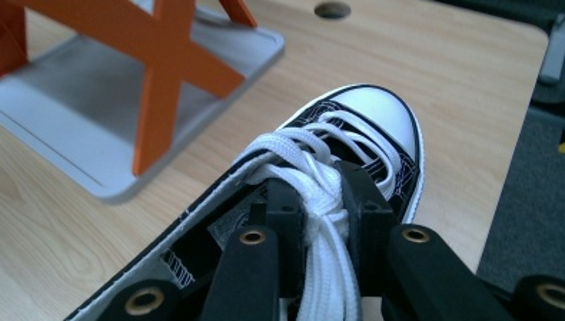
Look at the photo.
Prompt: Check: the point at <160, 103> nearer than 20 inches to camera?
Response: yes

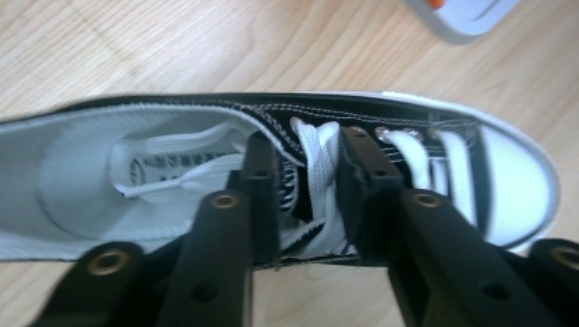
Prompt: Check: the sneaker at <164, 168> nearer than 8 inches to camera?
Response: yes

